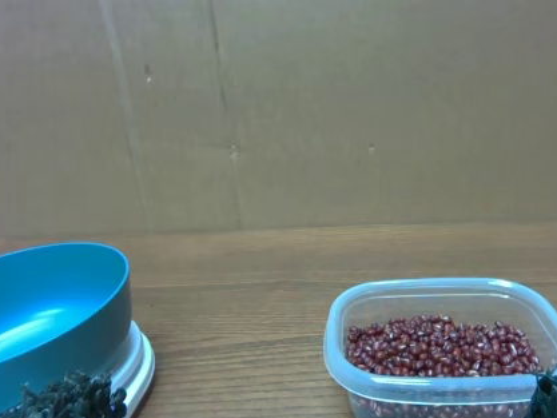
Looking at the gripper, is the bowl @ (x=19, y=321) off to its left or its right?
left
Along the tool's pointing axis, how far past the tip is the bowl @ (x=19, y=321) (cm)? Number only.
23.2
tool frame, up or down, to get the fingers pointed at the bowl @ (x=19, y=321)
down
